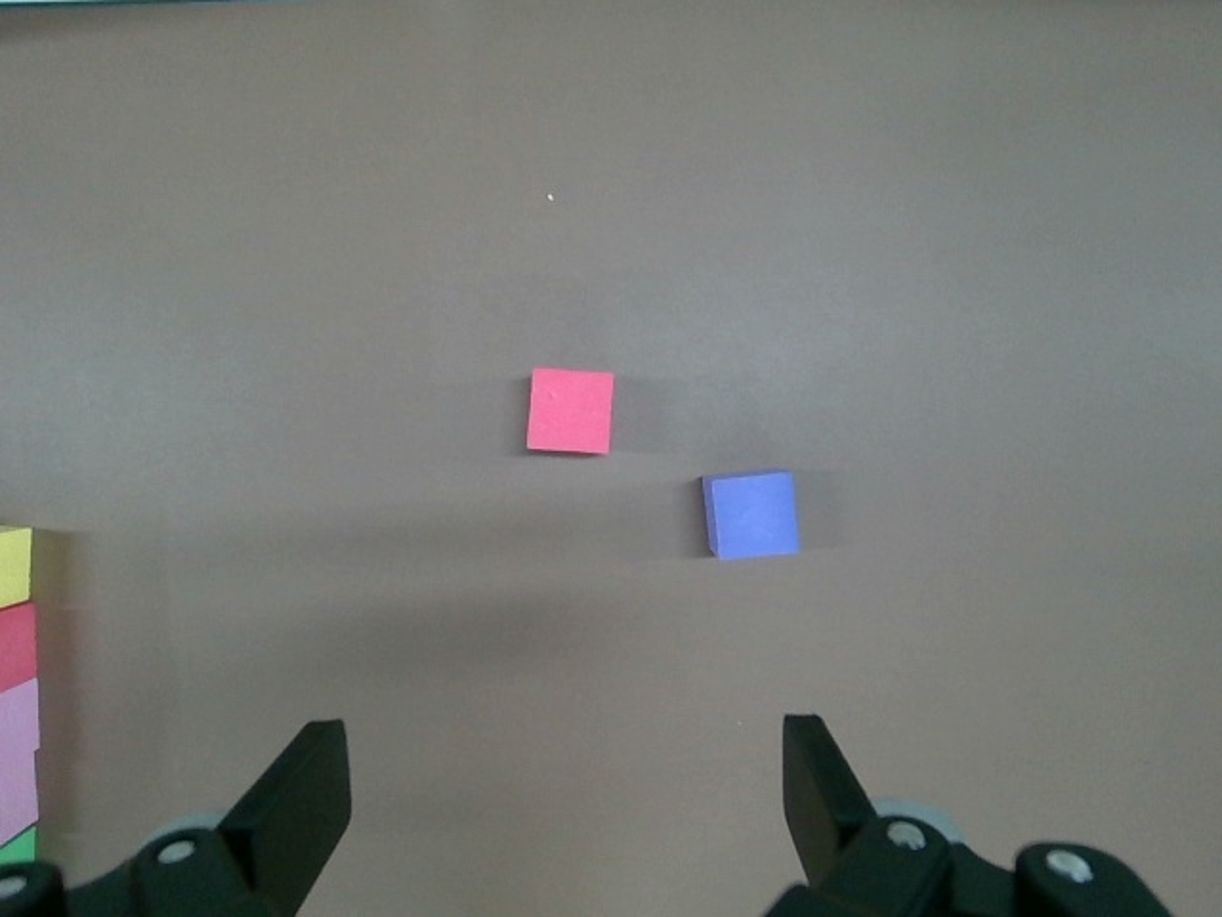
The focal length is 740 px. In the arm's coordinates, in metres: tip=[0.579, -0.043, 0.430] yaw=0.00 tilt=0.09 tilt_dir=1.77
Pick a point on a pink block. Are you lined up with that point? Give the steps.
Pink block: pixel (569, 400)
Going straight down, the gripper lands at: (607, 518)
Offset right in the image: about -0.024 m
Offset up in the image: about 0.093 m
Image right, in the arm's axes = (cos(yaw), sin(yaw)) = (cos(0.00), sin(0.00)) = (1.000, 0.000)
Image up, in the arm's axes = (-sin(yaw), cos(yaw)) = (0.000, 1.000)
Move = offset right * image right + offset up * image up = -0.024 * (1.000, 0.000) + 0.093 * (0.000, 1.000) = (-0.024, 0.093) m
Goal = tip + move = (0.579, -0.043) + (-0.024, 0.093) = (0.555, 0.050) m
Distance to move = sqrt((-0.024)^2 + 0.093^2) = 0.096 m
Lined up (within 0.02 m)? 0.096 >= 0.02, so no
